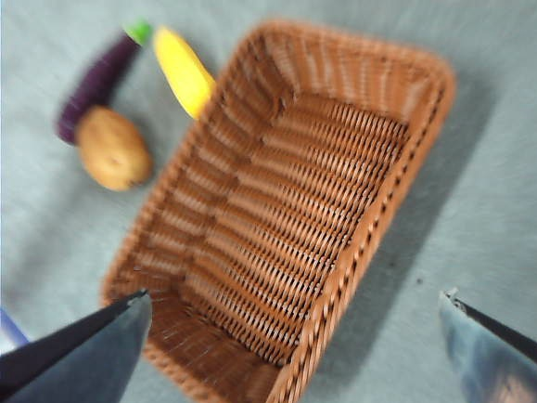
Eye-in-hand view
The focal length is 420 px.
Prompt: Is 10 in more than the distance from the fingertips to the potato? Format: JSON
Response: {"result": false}

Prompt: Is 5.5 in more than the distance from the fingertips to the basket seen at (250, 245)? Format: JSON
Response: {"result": false}

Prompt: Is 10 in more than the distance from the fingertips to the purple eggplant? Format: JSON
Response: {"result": false}

